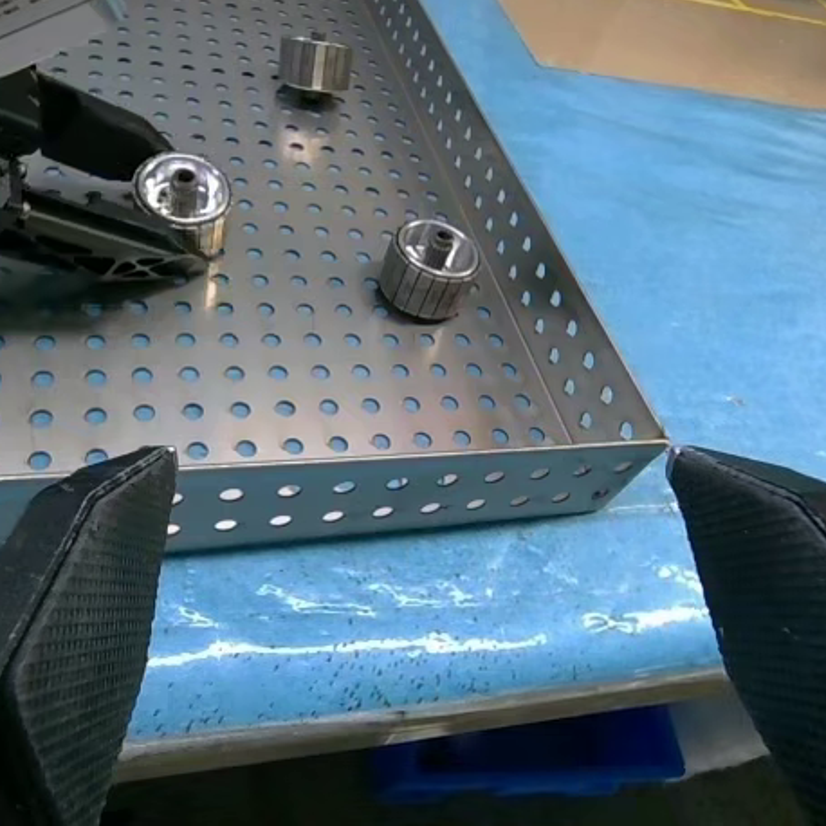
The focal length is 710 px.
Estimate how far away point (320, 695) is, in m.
0.183
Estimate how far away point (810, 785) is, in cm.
7.1
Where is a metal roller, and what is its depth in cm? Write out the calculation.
Location: (430, 271)
Opposite edges: (407, 312), (450, 226)
Apparent span = √((450 − 407)² + (312 − 226)²) = 96 px
Real span ≈ 3.5 cm
Depth = focal length × real span / apparent span = 710 × 3.5 / 96 = 25.9 cm
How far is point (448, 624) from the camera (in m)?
0.202
